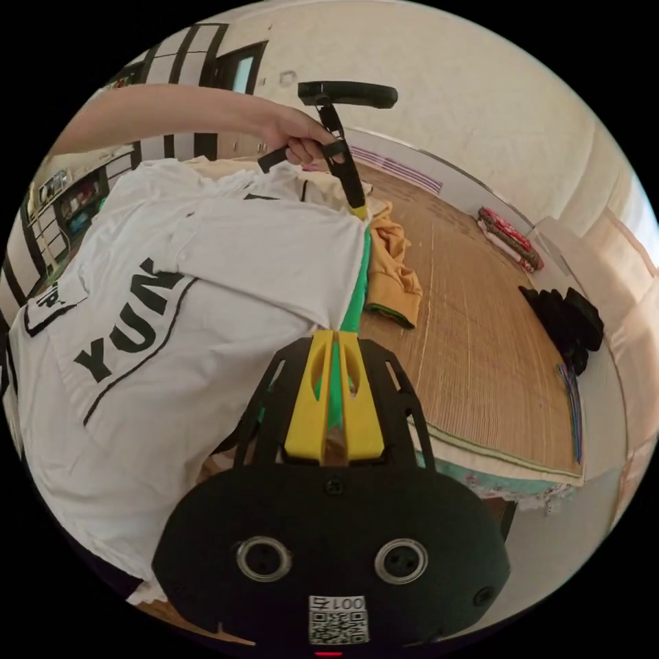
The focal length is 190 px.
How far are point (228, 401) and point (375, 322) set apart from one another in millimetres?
216

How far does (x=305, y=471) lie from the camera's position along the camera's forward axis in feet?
0.15

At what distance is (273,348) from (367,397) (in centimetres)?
11.6

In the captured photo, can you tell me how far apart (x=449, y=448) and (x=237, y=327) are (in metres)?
0.30

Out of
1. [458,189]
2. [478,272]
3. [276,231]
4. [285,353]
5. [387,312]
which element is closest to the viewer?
[285,353]

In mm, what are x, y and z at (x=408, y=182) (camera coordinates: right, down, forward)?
(714, -1409, 1384)

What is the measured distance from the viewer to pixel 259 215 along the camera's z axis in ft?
0.73

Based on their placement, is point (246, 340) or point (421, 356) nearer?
point (246, 340)

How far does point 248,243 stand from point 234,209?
9.4 centimetres

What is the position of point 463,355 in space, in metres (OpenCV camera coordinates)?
(0.237, 0.040, 0.299)

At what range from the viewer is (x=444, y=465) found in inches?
7.77

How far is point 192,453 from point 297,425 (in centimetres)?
13.8

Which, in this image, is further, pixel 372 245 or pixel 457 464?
pixel 372 245

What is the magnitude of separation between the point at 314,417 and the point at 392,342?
0.22 meters

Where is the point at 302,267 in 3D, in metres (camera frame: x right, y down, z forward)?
(-0.031, -0.071, 0.197)

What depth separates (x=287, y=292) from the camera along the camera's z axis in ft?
0.59

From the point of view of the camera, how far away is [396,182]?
117.0 centimetres

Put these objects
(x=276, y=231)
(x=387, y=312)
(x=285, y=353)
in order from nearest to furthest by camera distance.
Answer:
(x=285, y=353) → (x=276, y=231) → (x=387, y=312)

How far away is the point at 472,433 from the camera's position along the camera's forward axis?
22.0cm

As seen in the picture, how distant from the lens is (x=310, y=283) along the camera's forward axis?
192 millimetres

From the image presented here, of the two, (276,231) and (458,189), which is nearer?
(276,231)

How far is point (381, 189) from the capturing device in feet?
2.83

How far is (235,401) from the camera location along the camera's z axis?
154 mm
